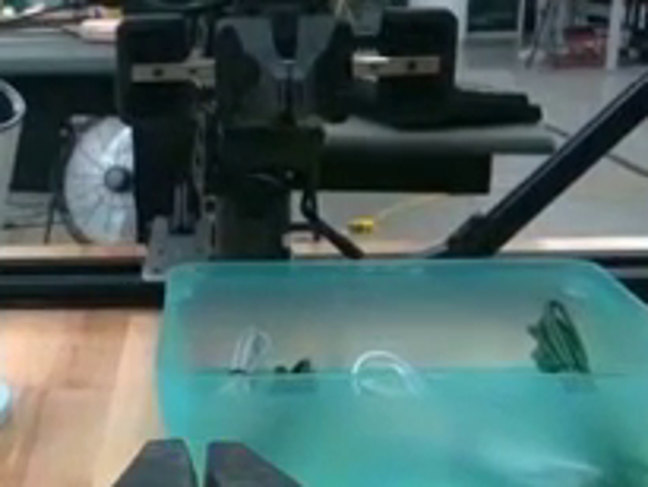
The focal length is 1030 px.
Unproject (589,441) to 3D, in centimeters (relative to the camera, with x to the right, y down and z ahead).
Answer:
(14.8, 11.5, 62.9)

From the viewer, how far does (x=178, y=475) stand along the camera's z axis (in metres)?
0.09

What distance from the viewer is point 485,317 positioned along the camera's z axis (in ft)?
2.56

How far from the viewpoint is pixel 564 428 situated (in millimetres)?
624

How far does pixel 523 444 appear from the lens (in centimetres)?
62.6

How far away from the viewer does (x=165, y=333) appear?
644mm

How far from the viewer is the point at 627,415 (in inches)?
24.61

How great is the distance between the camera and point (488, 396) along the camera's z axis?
0.61 meters

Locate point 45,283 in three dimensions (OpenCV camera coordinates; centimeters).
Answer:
(-26.9, 3.7, 96.2)

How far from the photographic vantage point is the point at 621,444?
63.3cm

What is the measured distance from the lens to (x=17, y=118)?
627 millimetres

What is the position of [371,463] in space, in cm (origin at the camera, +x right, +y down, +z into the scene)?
(2.5, 13.1, 62.2)
